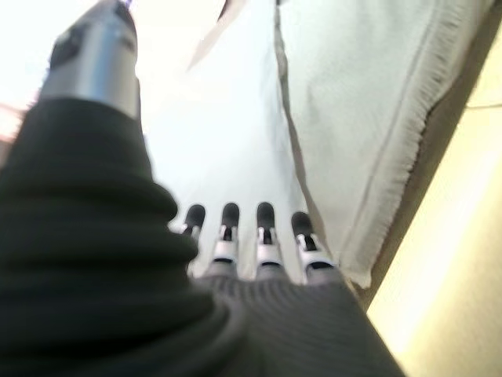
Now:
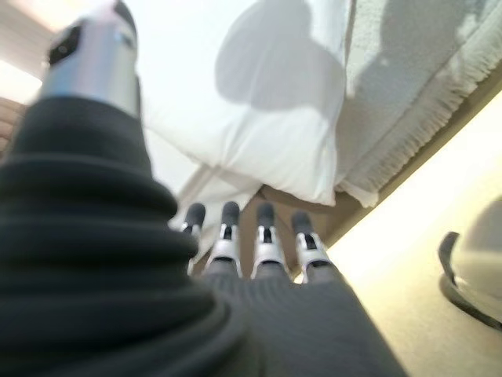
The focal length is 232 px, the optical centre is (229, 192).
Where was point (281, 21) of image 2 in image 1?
[259, 178]
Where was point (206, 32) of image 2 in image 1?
[215, 188]
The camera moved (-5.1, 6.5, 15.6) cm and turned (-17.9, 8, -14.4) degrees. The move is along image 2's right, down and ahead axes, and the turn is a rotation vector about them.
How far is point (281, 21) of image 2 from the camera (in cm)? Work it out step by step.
Same point in image 1: (259, 178)
Lens distortion: small
With the camera's turn undone = (259, 178) rotated by (17.9, -8, 14.4) degrees = (240, 107)
Parallax in y = 107 - 21 = 86 px
Pixels from centre = 107 - 192 = -85 px
Depth = (focal length * move down - pixels from centre * move ahead) / parallax = (232 * 6.5 - (-85) * 15.6) / 86 = (1508 - (-1326)) / 86 = 2834 / 86 = 33.0 cm
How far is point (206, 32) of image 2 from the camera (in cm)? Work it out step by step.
Same point in image 1: (215, 188)
Lens distortion: small
With the camera's turn undone = (215, 188) rotated by (17.9, -8, 14.4) degrees = (191, 104)
Parallax in y = 104 - 32 = 72 px
Pixels from centre = 104 - 192 = -88 px
Depth = (focal length * move down - pixels from centre * move ahead) / parallax = (232 * 6.5 - (-88) * 15.6) / 72 = (1508 - (-1372.8)) / 72 = 2880.8 / 72 = 40.0 cm
